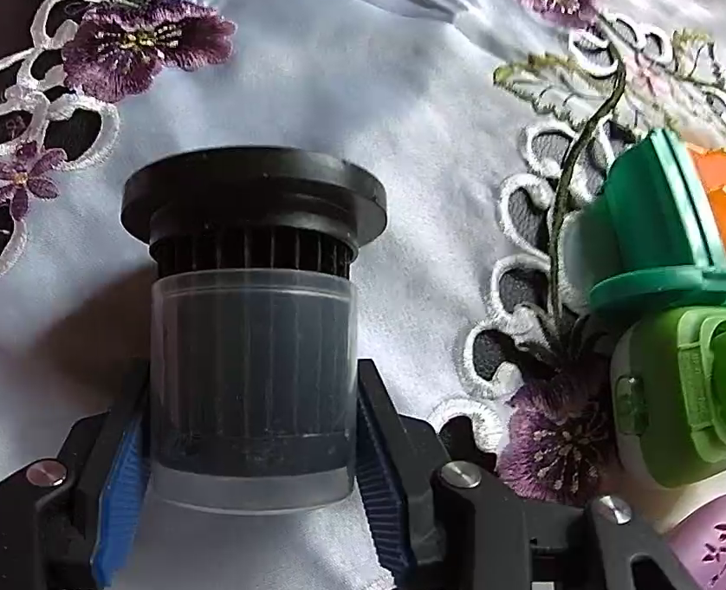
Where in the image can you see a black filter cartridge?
(252, 319)

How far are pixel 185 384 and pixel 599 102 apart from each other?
19.3cm

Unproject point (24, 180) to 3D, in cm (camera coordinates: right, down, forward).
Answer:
(-9.6, -3.2, 12.8)

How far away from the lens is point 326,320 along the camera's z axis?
10.3 centimetres

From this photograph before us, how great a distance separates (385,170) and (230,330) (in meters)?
0.084

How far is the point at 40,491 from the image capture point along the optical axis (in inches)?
2.65

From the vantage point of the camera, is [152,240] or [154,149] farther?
[154,149]

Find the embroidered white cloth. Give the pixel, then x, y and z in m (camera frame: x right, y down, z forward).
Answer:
(394,41), at (0.015, -0.092, 0.181)

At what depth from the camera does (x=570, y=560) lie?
7.6 centimetres

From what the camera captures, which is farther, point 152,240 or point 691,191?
point 691,191

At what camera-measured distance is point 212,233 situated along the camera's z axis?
96 mm

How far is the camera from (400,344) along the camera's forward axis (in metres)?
0.140

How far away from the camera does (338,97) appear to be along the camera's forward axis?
0.165m

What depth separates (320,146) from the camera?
15.6cm

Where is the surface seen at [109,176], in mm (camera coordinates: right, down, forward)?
(-71, -33, 136)

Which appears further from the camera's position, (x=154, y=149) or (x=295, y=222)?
(x=154, y=149)

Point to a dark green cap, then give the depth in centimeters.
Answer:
[660, 232], 14.8 centimeters

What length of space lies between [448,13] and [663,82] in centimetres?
11.6

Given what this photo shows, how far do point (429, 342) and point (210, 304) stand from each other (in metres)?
0.067

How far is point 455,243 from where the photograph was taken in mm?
155

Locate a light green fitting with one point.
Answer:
(697, 397)
